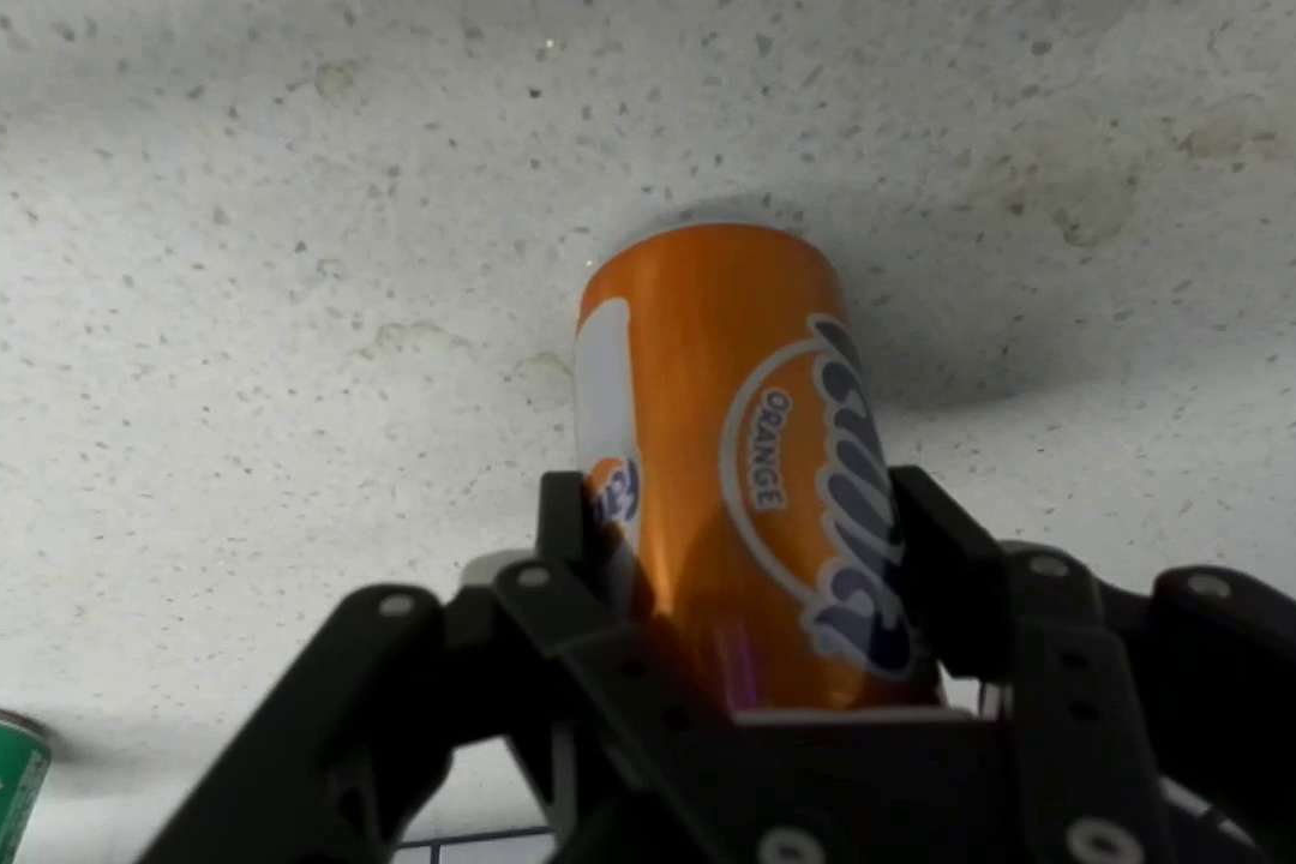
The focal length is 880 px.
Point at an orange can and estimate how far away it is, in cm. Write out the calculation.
Pixel: (726, 439)
Edges: (596, 518), (880, 446)
Apparent size = sqrt((880 - 596)^2 + (518 - 446)^2) = 293 px
Real size ≈ 4.8 cm
Depth = focal length * real size / apparent size = 880 * 4.8 / 293 = 14.4 cm
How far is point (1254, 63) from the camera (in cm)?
15.2
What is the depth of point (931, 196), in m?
0.171
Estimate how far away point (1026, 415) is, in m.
0.219
